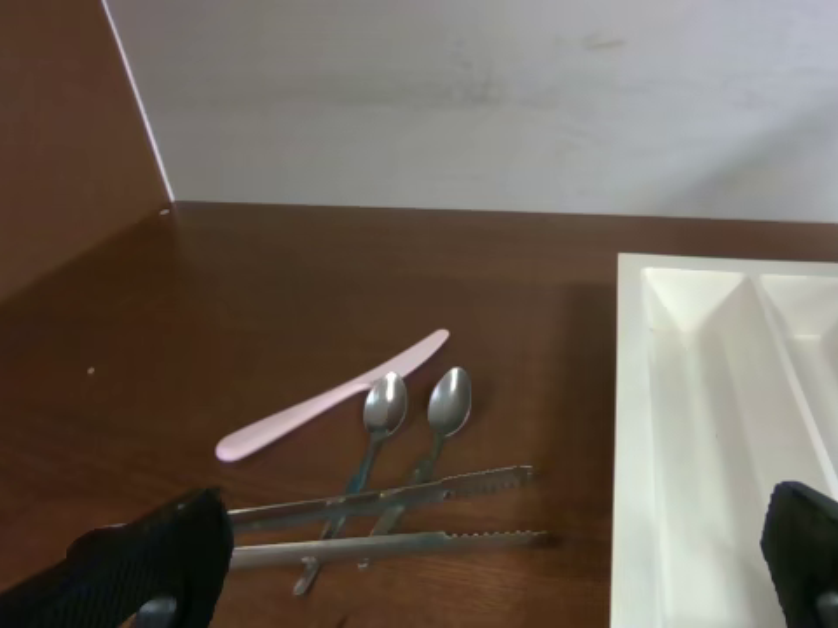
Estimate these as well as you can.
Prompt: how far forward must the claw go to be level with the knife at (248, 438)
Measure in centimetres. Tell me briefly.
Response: The knife at (248, 438): 20.6 cm.

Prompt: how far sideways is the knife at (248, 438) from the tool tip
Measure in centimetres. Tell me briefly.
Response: About 15.5 cm to the left, I think.

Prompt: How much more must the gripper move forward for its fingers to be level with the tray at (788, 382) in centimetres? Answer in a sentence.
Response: That'd be 18.7 cm.

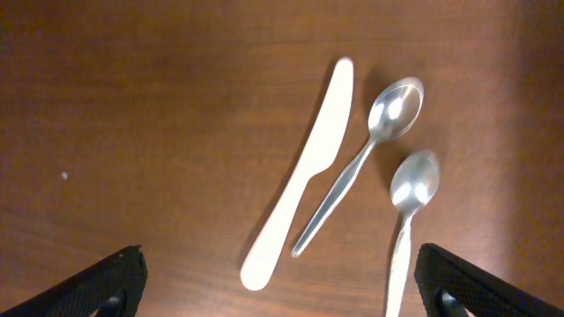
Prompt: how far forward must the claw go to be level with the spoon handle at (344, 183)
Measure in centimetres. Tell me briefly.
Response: The spoon handle at (344, 183): 10.4 cm.

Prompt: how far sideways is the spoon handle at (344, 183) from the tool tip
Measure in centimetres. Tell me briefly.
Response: About 4.4 cm to the right, I think.

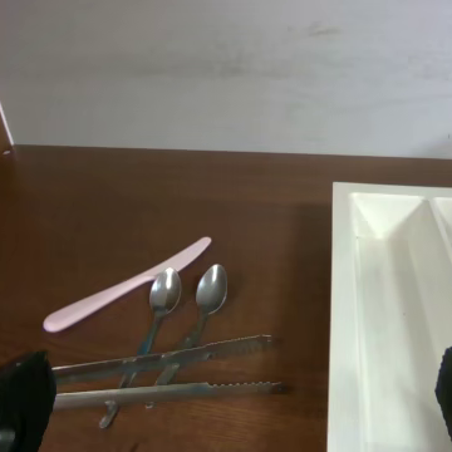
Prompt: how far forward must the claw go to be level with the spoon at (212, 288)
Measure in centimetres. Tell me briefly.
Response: The spoon at (212, 288): 22.1 cm.

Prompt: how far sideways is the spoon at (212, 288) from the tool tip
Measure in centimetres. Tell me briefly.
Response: About 3.1 cm to the left, I think.

